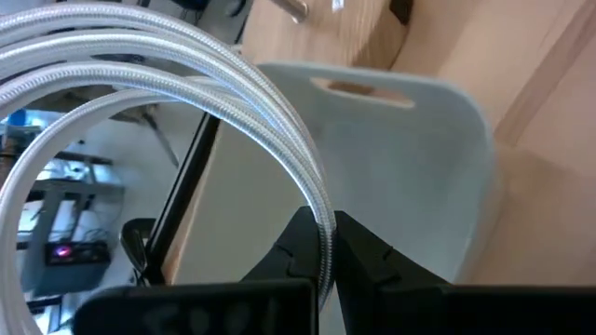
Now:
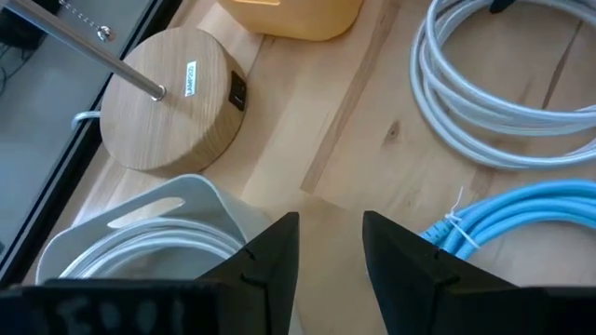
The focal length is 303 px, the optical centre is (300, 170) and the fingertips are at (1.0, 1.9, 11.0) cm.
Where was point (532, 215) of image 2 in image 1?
out of view
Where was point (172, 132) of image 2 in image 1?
[315, 57]
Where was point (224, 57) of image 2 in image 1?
out of view
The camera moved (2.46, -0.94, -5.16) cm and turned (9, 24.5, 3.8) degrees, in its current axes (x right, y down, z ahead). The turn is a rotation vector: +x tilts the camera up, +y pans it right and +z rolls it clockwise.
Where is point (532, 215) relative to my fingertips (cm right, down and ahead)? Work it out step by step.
In image 1: out of view, so can't triangulate
Depth by eye ≈ 17.0 cm
Right of the camera ≈ 13.2 cm
Down from the camera ≈ 2.6 cm
From the fingertips = (right, down, depth) − fingertips = (13.2, 2.6, 17.0) − (1.0, 1.9, 11.0) = (12.2, 0.7, 6.0) cm
Would the fingertips close on that exact spot? no
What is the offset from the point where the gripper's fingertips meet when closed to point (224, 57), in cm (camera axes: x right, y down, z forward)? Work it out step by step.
In image 1: out of view, so can't triangulate
Depth by eye ≈ 25.4 cm
Right of the camera = (x − centre x) × depth ÷ focal length = (224 − 300) × 25.4 ÷ 303 = -6.4 cm
Down from the camera = (y − centre y) × depth ÷ focal length = (57 − 170) × 25.4 ÷ 303 = -9.5 cm
From the fingertips = (right, down, depth) − fingertips = (-6.4, -9.5, 25.4) − (1.0, 1.9, 11.0) = (-7.4, -11.4, 14.4) cm
Would the fingertips close on that exact spot? no
